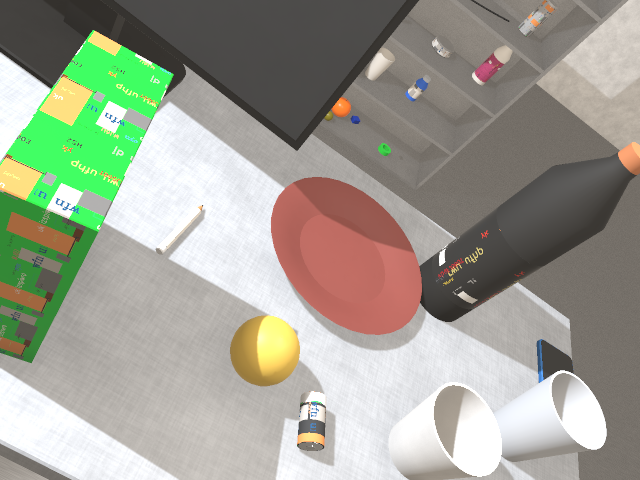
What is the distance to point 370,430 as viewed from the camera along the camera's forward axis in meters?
0.611

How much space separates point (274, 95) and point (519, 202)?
29.8 centimetres

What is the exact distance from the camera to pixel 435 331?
0.749m

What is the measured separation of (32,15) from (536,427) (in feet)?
2.389

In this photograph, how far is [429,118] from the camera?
2.313m

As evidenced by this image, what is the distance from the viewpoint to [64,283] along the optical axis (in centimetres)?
37.1

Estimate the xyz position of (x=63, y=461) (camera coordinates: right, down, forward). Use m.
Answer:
(-0.196, 0.169, 0.441)

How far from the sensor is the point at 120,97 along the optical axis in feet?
1.276

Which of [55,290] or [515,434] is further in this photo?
[515,434]

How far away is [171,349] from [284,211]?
0.748 ft

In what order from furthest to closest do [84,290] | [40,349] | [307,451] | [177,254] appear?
[177,254] > [307,451] > [84,290] > [40,349]

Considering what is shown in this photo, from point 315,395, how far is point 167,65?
1.463 ft

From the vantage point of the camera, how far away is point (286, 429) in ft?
1.830

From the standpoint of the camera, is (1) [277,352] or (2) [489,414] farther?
(2) [489,414]

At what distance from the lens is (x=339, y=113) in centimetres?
233.7

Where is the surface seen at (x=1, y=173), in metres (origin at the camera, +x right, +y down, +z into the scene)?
(-0.173, -0.036, 0.313)

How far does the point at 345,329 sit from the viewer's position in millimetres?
667
